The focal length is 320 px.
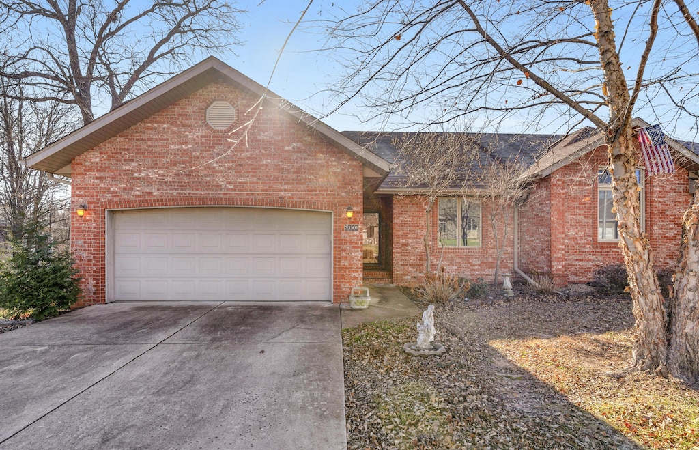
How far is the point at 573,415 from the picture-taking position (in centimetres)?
338

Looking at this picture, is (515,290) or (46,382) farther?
(515,290)

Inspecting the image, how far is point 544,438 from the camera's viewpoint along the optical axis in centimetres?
302

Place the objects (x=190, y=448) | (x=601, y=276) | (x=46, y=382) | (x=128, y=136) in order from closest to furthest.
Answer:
(x=190, y=448) < (x=46, y=382) < (x=128, y=136) < (x=601, y=276)

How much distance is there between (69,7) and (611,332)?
845 inches

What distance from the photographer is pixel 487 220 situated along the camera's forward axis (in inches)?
434

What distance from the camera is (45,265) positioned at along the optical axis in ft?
22.1

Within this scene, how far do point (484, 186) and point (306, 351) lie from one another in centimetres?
800

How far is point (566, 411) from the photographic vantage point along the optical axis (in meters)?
3.47

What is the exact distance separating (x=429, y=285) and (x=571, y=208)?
5268 mm

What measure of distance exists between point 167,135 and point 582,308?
10.7 metres

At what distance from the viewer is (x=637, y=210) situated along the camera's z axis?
425 centimetres

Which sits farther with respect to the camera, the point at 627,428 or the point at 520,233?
the point at 520,233

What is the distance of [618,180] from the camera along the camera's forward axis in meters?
4.31

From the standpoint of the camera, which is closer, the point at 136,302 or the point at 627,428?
the point at 627,428

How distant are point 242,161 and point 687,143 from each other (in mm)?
14199

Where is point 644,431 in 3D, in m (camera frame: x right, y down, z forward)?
(2.83, 1.98, 3.12)

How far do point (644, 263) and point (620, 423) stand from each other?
6.83ft

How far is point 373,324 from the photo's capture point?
6137 millimetres

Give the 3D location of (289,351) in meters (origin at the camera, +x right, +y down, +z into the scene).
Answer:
(-0.90, 1.89, 4.87)

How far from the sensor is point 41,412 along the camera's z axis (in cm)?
332

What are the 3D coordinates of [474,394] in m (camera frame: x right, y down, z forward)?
(1.46, 1.97, 3.77)

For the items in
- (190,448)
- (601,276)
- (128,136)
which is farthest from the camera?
(601,276)
